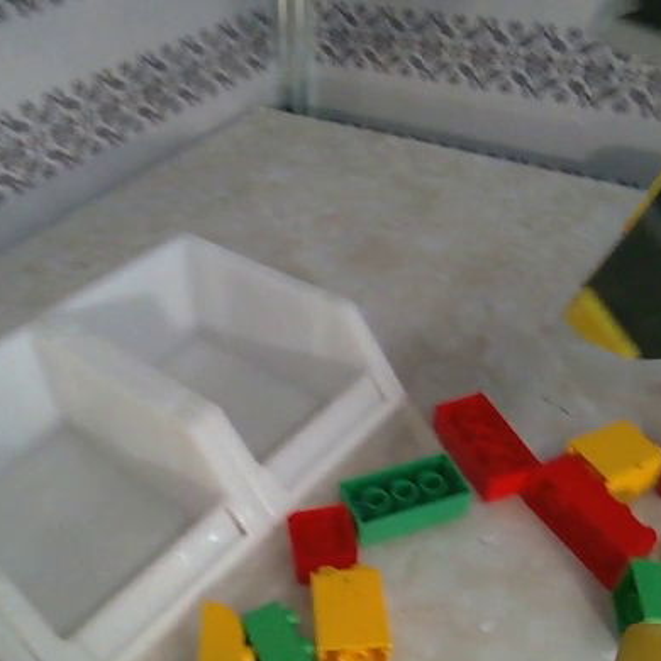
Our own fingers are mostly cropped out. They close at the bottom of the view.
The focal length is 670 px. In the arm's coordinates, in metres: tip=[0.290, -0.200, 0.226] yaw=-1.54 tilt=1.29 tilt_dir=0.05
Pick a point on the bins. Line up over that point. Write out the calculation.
Bins: pixel (238, 511)
Where the gripper would land: below the image
Error right in the image ~ -0.029 m
Error up in the image ~ 0.163 m
Image right, in the arm's axes = (cos(yaw), sin(yaw)) = (cos(-1.54), sin(-1.54)) = (0.031, -1.000)
Image up, in the arm's axes = (-sin(yaw), cos(yaw)) = (1.000, 0.031)
Move = error right * image right + error up * image up = -0.029 * (0.031, -1.000) + 0.163 * (1.000, 0.031) = (0.162, 0.034) m
New position = tip + move = (0.290, -0.200) + (0.162, 0.034) = (0.452, -0.166) m
Distance to move = sqrt(0.162**2 + 0.034**2) = 0.166 m
Lined up already (within 0.02 m)? 0.166 >= 0.02, so no
